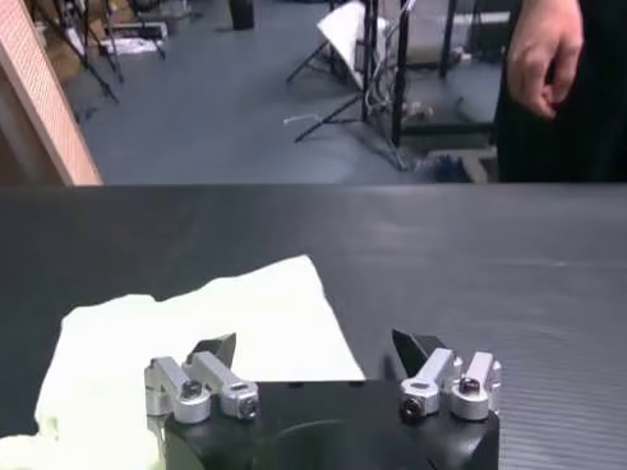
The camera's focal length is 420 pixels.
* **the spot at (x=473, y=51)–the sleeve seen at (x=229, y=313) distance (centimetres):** 371.3
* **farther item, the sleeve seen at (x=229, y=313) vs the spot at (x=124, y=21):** spot at (x=124, y=21)
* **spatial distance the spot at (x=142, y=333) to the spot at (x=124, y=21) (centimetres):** 519.3
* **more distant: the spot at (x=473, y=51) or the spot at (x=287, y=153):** spot at (x=473, y=51)
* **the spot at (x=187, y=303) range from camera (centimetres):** 25.6
